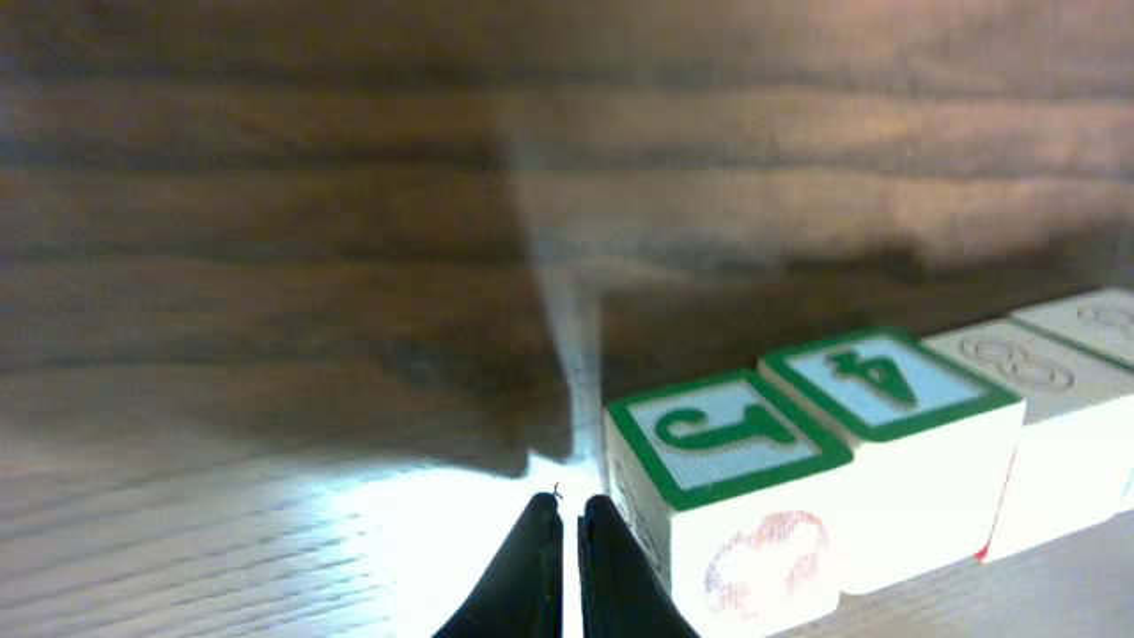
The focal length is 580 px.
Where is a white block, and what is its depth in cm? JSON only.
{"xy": [924, 417], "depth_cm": 8.4}
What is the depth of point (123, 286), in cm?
7.4
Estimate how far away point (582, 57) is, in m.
0.079
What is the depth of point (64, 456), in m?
0.080
